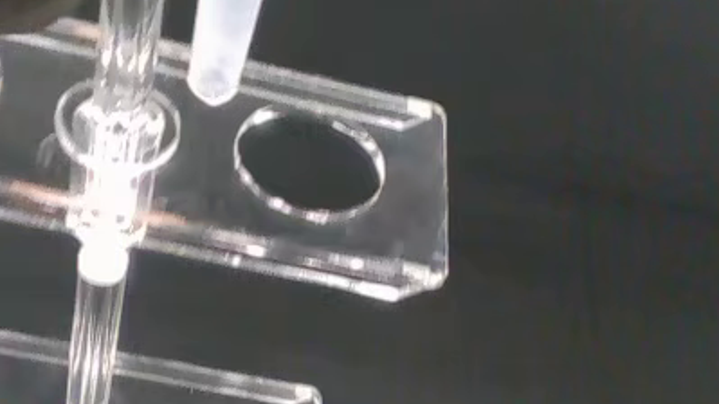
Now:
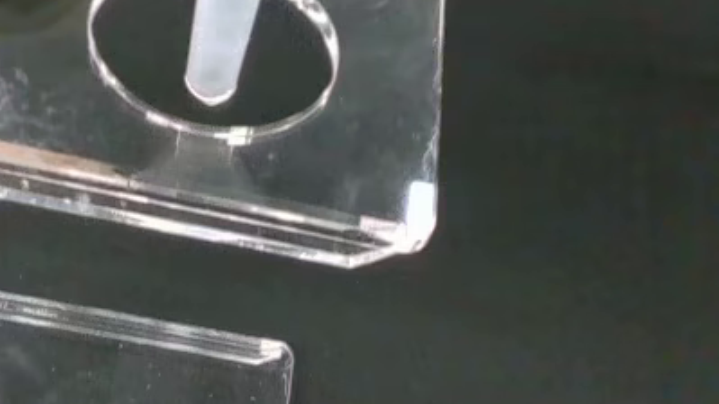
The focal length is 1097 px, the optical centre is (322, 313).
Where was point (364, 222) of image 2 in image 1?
[406, 268]
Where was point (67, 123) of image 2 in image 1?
[218, 207]
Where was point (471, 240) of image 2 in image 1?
[451, 315]
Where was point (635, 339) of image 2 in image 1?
[580, 390]
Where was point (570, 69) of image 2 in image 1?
[523, 185]
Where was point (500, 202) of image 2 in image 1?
[472, 286]
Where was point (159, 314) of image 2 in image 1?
[219, 367]
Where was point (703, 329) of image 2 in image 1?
[633, 383]
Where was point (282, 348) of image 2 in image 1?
[312, 392]
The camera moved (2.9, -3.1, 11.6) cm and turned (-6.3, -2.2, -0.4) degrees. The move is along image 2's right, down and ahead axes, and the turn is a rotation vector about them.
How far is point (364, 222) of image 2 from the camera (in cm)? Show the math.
Match in image 1: (406, 268)
Lens distortion: small
With the camera's turn undone = (406, 268) rotated by (6.3, 2.2, 0.4) degrees = (450, 146)
Parallax in x = 450 − 364 = 86 px
Pixels from centre = 450 − 322 = 128 px
Depth = (focal length × move right − pixels from centre × move ahead) ÷ parallax = (1097 × 2.9 − 128 × 11.6) ÷ 86 = (3181.3 − 1484.8) ÷ 86 = 1696.5 ÷ 86 = 19.7 cm
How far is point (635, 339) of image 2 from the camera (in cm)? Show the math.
Match in image 1: (580, 390)
Lens distortion: small
With the camera's turn undone = (580, 390) rotated by (6.3, 2.2, 0.4) degrees = (624, 271)
Parallax in y = 271 − 339 = -68 px
Pixels from centre = 271 − 313 = -42 px
Depth = (focal length × move down − pixels from centre × move ahead) ÷ parallax = (1097 × (-3.1) − (-42) × 11.6) ÷ (-68) = (-3400.7 − (-487.2)) ÷ (-68) = -2913.5 ÷ (-68) = 42.8 cm
